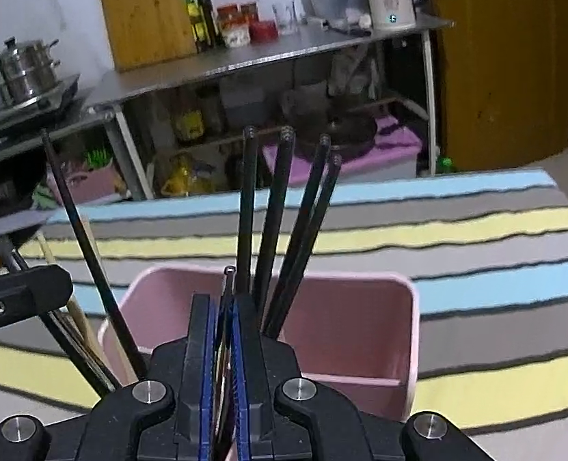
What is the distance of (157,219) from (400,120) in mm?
1230

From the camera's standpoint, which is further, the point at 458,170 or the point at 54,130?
the point at 458,170

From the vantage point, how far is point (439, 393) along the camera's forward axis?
27.6cm

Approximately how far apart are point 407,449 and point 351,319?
14.1 cm

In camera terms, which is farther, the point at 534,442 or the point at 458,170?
the point at 458,170

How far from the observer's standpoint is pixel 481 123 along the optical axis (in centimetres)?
154.0

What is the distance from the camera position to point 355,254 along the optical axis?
0.42 meters

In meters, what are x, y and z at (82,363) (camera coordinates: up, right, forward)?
(-0.065, -0.092, 0.175)

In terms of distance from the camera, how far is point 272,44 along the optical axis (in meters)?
1.27

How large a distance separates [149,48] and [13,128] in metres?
0.58

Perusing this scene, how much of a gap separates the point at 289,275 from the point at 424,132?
144.7 cm

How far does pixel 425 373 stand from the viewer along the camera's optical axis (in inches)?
11.52

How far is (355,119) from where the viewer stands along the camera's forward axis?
1.44 metres

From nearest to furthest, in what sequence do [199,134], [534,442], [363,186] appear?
1. [534,442]
2. [363,186]
3. [199,134]

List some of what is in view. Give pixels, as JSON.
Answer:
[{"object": "thin dark stick", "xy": [230, 283]}]

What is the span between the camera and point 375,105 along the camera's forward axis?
1536mm

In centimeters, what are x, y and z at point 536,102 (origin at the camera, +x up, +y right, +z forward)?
(53.6, 115.4, 157.3)

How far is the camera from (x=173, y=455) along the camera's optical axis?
0.215 ft
